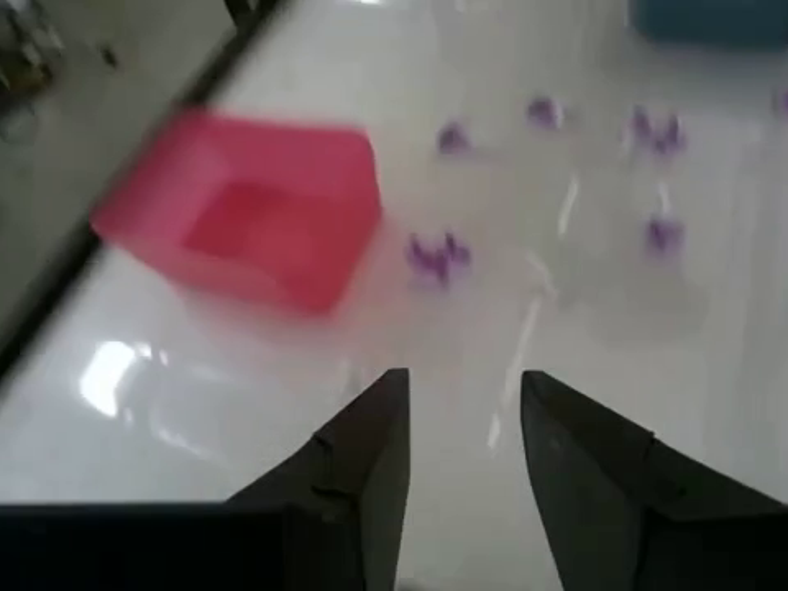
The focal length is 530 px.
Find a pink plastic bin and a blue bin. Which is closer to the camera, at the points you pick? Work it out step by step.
Pink plastic bin: at (243, 207), depth ≈ 44.9 cm
Blue bin: at (721, 23), depth ≈ 40.7 cm
Depths: 40.7 < 44.9
Closer to the camera: blue bin
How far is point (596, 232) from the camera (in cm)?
36.2
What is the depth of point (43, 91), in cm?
243.2
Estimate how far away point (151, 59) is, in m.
2.355
